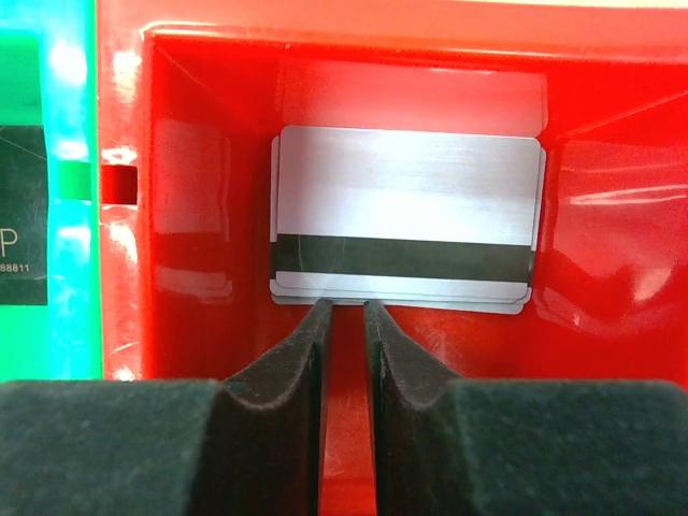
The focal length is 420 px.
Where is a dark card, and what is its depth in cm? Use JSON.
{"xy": [22, 216], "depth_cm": 14.8}
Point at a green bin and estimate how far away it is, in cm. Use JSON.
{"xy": [67, 161], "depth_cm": 7.5}
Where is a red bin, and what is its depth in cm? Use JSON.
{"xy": [602, 216], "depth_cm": 11.7}
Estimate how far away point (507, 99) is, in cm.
10.0
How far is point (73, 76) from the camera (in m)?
0.073
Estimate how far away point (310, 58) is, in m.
0.079
